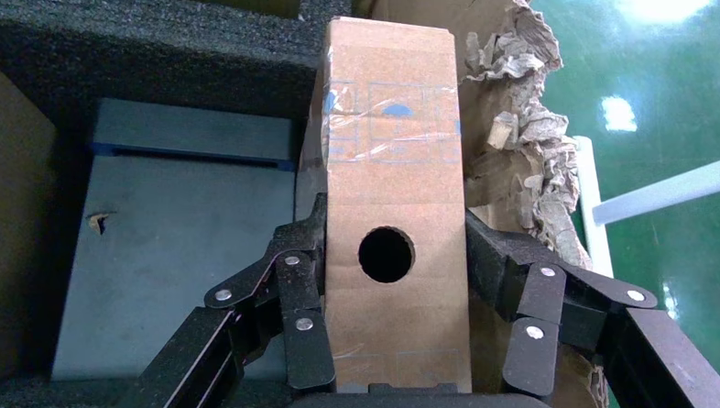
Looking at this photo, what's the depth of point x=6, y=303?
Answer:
Roughly 30.3cm.
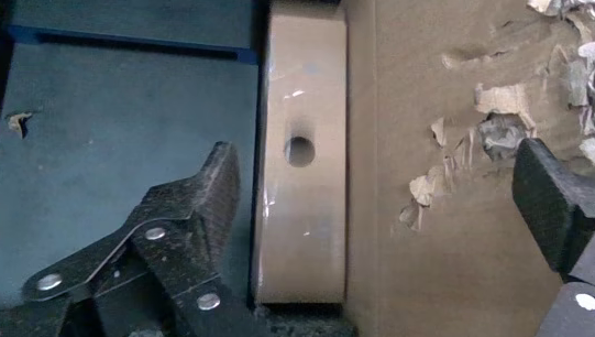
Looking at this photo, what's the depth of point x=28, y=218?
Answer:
Roughly 32.2cm.
